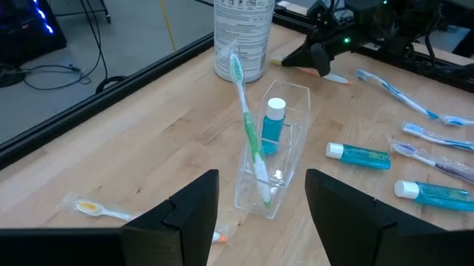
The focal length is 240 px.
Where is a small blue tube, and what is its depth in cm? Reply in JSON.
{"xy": [443, 196], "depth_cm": 31.8}
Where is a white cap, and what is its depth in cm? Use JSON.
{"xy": [407, 188], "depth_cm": 32.2}
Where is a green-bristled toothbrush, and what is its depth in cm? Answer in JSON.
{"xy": [235, 63], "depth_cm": 25.6}
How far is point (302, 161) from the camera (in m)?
0.363
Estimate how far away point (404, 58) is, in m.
0.561
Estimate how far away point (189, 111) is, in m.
0.418
